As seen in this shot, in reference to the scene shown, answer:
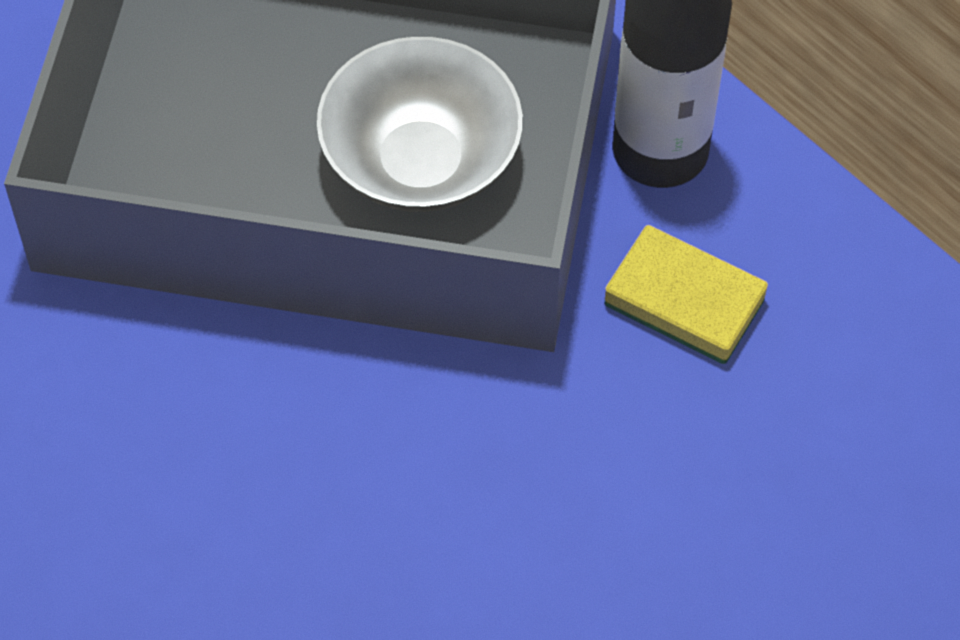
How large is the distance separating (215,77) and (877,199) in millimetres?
527

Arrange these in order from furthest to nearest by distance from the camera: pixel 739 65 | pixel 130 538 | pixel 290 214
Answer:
pixel 739 65 → pixel 290 214 → pixel 130 538

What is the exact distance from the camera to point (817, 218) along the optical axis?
183.1 centimetres

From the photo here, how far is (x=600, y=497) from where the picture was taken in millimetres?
1712

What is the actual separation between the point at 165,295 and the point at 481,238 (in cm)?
24.2

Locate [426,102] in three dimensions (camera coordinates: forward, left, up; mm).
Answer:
(1871, 42, 170)

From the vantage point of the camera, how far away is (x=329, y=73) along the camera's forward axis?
6.213 ft

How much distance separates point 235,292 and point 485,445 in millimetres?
221

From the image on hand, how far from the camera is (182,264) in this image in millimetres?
1755

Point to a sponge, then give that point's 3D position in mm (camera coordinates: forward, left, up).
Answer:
[685, 294], at (1768, -152, 19)

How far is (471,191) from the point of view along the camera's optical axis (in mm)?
1779

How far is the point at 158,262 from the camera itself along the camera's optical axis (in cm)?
175.9

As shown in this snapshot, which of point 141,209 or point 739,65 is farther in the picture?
point 739,65

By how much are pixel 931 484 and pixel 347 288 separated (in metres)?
0.445

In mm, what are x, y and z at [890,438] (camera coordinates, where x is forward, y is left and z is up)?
(1737, -298, -86)

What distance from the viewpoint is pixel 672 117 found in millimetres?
1762

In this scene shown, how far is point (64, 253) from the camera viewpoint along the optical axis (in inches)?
69.77

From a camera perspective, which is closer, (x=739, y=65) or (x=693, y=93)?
(x=693, y=93)
